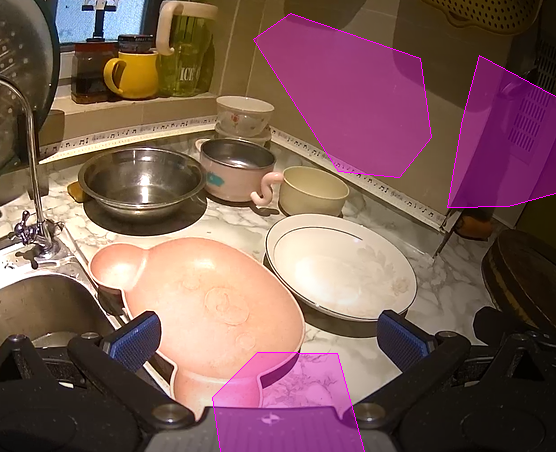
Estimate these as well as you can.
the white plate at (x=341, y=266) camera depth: 45.6 cm.
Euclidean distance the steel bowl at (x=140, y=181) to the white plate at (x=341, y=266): 35.0 cm.
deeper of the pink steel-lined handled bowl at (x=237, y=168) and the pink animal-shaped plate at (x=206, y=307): The pink steel-lined handled bowl.
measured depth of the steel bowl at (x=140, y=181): 52.7 cm.
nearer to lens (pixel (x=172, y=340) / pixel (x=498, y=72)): Pixel (x=172, y=340).
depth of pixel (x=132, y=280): 34.6 cm.
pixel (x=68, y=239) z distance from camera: 39.5 cm.
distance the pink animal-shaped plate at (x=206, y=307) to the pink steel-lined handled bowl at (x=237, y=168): 22.4 cm.
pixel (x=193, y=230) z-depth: 46.4 cm.
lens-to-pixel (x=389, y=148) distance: 55.5 cm.
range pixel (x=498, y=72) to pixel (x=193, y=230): 52.1 cm.
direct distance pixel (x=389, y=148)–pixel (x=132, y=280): 45.9 cm.
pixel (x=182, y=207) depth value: 50.4 cm.
